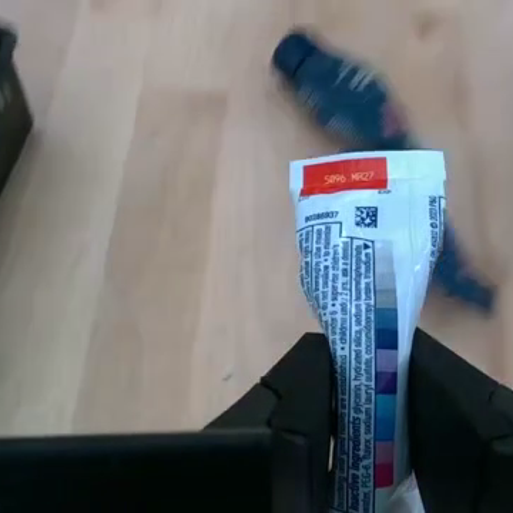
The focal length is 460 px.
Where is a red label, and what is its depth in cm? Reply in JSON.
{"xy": [361, 173], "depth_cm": 9.7}
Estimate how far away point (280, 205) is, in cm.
23.6
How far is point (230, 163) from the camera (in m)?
0.242
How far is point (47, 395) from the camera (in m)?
0.200
